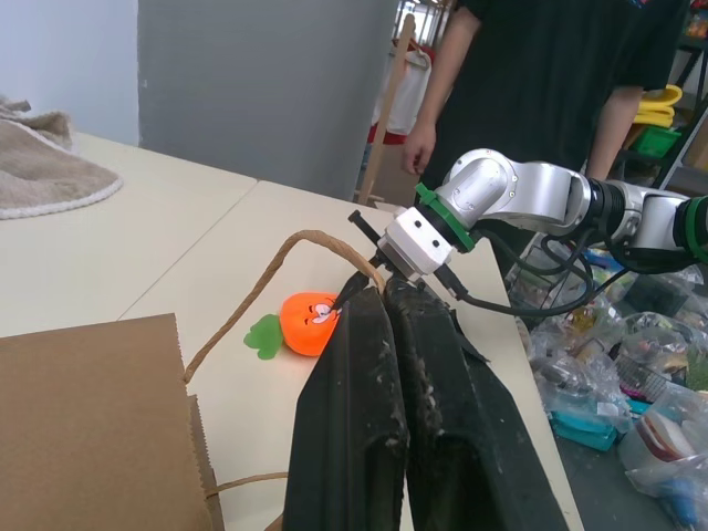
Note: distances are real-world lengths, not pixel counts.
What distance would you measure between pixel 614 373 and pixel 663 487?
272 mm

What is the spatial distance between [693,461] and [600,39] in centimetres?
87.8

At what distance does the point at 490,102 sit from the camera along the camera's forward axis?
35.08 inches

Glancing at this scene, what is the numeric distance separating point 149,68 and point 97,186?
0.472m

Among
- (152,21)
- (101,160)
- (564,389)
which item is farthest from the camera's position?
(564,389)

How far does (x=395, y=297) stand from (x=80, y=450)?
11.5 cm

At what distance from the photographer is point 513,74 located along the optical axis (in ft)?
2.869

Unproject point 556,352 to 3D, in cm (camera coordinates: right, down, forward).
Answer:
(55.0, 23.2, 117.1)

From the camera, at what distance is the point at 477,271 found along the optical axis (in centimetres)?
56.0

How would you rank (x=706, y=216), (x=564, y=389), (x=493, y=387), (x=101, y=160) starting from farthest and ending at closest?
1. (x=564, y=389)
2. (x=101, y=160)
3. (x=706, y=216)
4. (x=493, y=387)

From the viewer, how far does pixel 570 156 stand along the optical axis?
0.929 m

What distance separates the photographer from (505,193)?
36.5cm

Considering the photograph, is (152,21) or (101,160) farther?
(152,21)

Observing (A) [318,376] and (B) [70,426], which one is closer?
(A) [318,376]

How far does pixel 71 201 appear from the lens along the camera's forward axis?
49.1 centimetres

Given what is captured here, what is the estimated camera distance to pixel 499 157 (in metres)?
0.366

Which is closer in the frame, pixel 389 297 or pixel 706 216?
pixel 389 297

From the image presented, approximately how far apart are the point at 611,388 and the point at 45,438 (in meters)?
1.207

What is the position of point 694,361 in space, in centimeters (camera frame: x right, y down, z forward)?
(80.8, 22.5, 101.9)

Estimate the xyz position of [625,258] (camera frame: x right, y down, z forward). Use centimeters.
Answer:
(24.0, -0.7, 38.1)

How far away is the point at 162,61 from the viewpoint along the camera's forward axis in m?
0.868

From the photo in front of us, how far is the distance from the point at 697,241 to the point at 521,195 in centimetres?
14.0

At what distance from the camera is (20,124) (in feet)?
1.716
